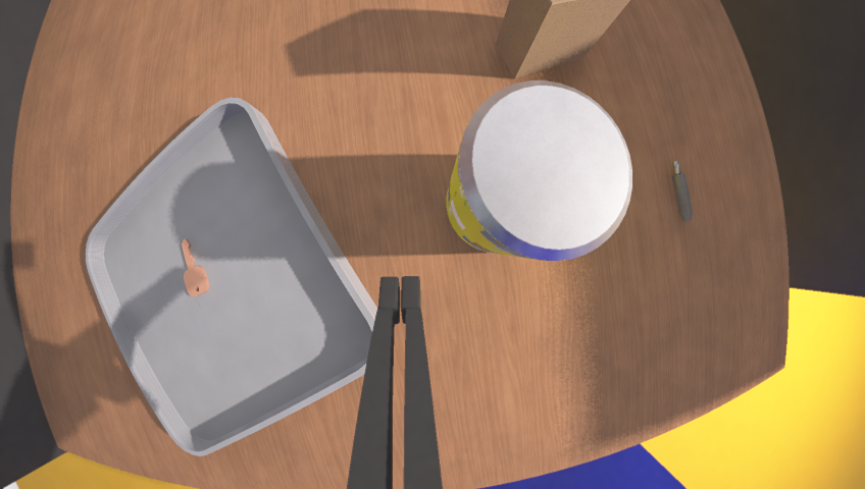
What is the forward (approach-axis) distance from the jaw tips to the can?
About 0.8cm, forward only.

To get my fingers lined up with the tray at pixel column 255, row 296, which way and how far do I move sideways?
Probably 11.3cm left.

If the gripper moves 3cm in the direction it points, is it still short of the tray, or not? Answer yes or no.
yes

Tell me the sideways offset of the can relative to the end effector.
That's 4.8cm right.

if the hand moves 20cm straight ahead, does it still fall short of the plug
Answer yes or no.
no

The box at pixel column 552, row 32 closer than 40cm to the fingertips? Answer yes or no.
yes

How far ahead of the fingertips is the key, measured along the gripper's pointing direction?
Roughly 6.8cm.

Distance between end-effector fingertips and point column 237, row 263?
Point column 237, row 263 is 16.2cm away.

